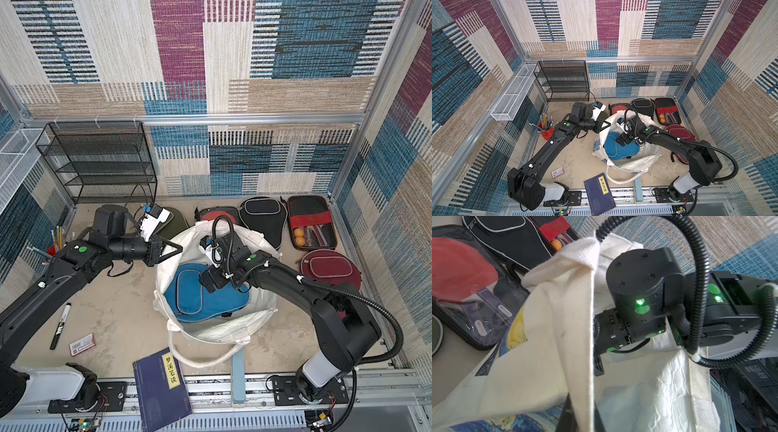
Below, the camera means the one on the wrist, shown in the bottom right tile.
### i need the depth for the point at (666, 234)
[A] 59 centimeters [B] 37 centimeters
[A] 59 centimeters

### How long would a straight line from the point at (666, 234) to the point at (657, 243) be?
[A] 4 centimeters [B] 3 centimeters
[A] 4 centimeters

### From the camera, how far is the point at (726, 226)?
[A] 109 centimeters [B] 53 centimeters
[B] 53 centimeters

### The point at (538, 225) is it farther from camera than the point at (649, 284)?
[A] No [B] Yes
[B] Yes

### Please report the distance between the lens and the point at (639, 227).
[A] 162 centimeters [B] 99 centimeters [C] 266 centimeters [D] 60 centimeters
[D] 60 centimeters

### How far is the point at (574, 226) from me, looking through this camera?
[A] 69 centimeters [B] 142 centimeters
[A] 69 centimeters

